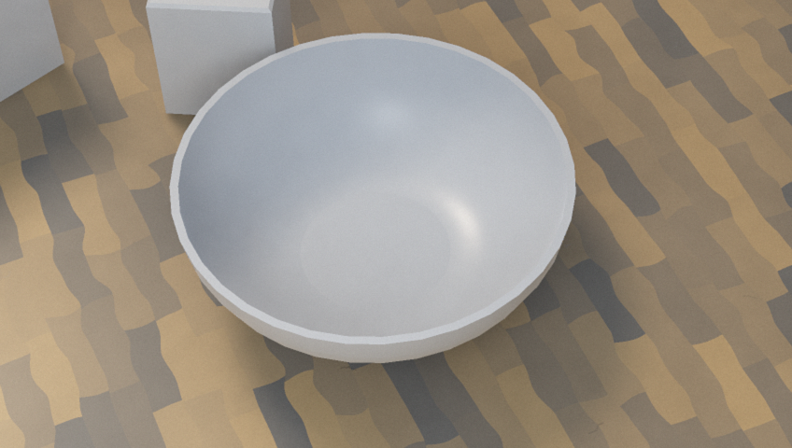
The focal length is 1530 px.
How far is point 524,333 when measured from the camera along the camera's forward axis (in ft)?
1.843

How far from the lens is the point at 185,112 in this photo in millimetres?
629

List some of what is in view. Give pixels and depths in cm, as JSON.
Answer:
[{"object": "bowl", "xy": [373, 196], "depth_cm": 59.8}]

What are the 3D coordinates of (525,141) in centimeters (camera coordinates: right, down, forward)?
(4.9, -3.1, 57.9)

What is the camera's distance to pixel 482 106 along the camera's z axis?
59.1cm

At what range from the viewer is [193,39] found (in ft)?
1.952

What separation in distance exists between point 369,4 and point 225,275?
0.171m

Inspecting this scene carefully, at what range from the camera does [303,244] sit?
0.584m

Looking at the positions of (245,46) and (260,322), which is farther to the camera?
(245,46)

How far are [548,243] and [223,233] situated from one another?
121mm

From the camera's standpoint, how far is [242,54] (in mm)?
599

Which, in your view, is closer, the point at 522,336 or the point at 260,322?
the point at 260,322

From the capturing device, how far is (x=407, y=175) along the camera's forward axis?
603mm

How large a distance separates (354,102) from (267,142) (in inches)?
1.51

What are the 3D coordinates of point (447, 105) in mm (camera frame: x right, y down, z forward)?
(20, -46, 599)

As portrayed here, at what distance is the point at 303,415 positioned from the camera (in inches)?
21.31

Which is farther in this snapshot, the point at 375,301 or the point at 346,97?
the point at 346,97

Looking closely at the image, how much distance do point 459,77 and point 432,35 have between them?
0.071 m
